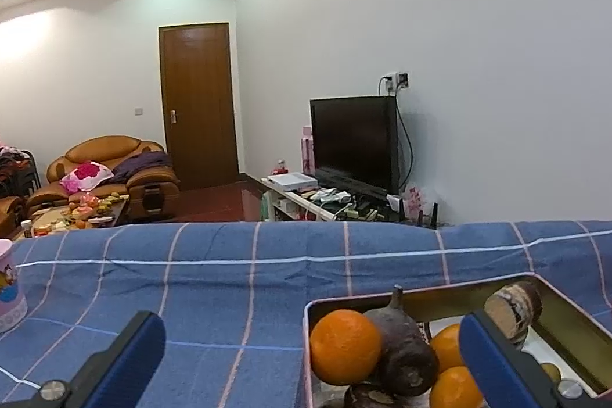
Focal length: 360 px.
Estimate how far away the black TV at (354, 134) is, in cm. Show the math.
Real size ~ 48.8 cm
Endpoints: (353, 97), (358, 193)
Size in the image = sqrt((358 - 353)**2 + (193 - 97)**2) = 96 px
Distance from the camera = focal length * real size / size in the image = 360 * 48.8 / 96 = 183.0 cm
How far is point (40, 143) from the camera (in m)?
3.255
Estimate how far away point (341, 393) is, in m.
0.220
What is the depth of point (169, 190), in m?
3.134
